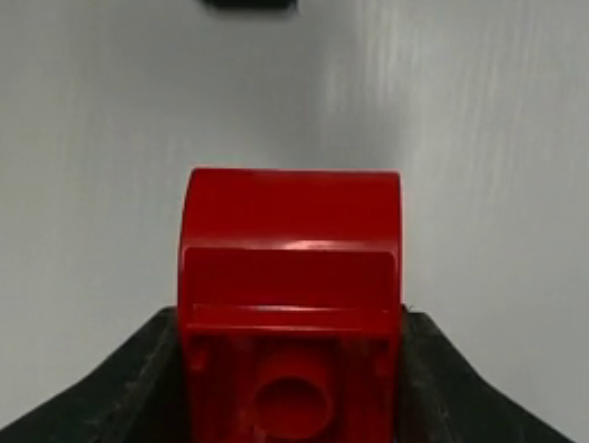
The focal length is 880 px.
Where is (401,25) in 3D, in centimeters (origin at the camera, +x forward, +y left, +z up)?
(31.1, -3.8, 6.9)

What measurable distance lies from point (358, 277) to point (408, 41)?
0.201 metres

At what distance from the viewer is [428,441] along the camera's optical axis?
93 mm

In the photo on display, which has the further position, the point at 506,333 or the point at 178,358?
the point at 506,333

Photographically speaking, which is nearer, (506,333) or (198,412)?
(198,412)

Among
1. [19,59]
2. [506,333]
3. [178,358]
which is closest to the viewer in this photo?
[178,358]

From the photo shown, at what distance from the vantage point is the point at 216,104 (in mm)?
316

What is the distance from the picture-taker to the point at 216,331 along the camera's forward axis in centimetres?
12.6

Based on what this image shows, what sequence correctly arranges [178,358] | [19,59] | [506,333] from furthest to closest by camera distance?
[19,59] > [506,333] > [178,358]

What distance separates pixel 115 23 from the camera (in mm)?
321

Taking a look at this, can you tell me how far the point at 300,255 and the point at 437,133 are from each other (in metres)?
0.193

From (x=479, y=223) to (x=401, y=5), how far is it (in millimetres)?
82

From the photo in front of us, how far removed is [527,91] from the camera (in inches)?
12.02

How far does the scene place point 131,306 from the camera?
1.034 ft

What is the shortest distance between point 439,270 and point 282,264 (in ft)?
0.615

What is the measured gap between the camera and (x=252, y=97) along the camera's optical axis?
315 millimetres

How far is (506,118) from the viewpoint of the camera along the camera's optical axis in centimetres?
30.6

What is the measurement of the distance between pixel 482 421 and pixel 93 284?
0.241 meters

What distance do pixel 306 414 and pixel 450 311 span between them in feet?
0.589

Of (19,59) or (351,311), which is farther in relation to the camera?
(19,59)

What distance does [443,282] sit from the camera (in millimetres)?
305

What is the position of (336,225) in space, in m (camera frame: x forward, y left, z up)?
(0.127, -0.006, -0.001)

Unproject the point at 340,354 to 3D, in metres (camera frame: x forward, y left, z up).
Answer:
(0.131, -0.007, -0.020)
